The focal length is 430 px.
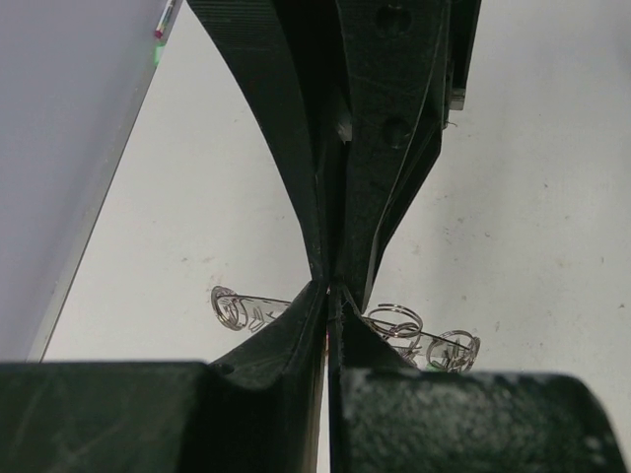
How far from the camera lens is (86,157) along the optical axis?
64.6 centimetres

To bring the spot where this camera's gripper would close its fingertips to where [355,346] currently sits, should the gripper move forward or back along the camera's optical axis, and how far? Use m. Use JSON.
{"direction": "back", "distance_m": 0.061}

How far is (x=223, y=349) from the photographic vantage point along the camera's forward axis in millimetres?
509

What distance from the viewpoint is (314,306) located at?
0.386ft

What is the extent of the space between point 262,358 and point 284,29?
74mm

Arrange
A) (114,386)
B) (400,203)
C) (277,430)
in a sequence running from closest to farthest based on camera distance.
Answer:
(114,386) < (277,430) < (400,203)

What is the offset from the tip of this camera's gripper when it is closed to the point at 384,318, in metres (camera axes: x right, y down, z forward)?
(0.072, 0.073, 0.322)

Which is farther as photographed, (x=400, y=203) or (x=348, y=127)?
(x=400, y=203)

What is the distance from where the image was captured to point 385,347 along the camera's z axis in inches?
3.43

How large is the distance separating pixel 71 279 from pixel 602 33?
0.78 metres

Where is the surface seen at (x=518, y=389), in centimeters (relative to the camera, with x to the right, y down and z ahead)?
(1.5, 1.2, 3.1)

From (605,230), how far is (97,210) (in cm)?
66.0

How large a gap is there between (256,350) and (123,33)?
2.426 ft

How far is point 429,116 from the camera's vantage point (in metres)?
0.14

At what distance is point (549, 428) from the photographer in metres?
0.03

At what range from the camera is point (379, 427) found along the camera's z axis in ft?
0.10

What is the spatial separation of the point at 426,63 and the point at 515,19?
58.0 cm

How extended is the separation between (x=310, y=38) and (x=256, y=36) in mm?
16

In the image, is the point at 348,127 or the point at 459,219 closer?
the point at 348,127

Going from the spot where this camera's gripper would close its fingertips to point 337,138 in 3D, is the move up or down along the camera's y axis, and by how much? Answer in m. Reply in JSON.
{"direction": "up", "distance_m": 0.051}

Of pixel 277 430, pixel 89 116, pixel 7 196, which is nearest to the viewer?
pixel 277 430

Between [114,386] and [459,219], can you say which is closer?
[114,386]

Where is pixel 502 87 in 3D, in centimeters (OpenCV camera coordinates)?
(23.8, -19.0, 52.8)

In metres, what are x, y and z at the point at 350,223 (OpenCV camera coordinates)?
(0.012, -0.004, 0.141)

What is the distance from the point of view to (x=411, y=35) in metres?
0.09

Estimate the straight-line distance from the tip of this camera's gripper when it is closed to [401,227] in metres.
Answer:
0.37

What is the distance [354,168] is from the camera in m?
0.13
